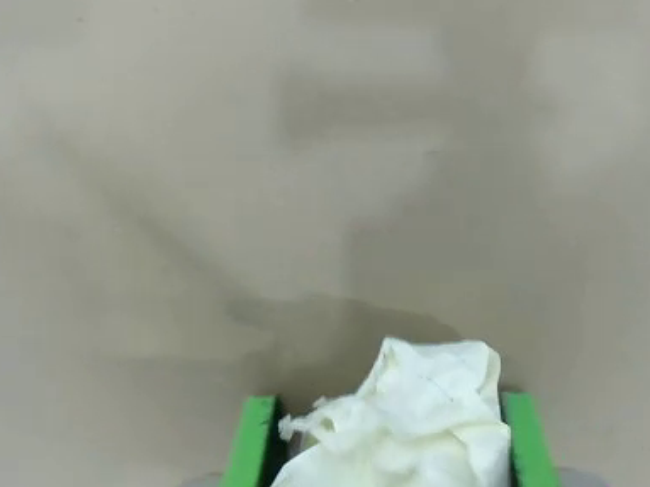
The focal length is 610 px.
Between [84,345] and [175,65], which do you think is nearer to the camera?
[175,65]

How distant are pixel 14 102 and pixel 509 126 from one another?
0.120 metres

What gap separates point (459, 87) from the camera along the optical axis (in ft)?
0.405

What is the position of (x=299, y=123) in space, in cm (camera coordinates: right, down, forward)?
(-0.6, -2.6, 13.1)

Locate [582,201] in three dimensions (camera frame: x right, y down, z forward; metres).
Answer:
(0.056, -0.010, 0.126)

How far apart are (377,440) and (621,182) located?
0.076m

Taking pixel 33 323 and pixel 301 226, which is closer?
pixel 301 226

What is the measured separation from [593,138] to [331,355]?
0.078 metres

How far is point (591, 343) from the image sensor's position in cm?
13.5

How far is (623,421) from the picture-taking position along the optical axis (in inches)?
5.48

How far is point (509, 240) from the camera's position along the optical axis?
131 millimetres

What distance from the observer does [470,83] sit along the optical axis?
0.123m

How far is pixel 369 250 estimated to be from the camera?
0.137 meters

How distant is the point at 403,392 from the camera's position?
0.399 ft

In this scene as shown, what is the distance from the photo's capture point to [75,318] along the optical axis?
0.512 feet

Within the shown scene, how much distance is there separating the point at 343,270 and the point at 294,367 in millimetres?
28
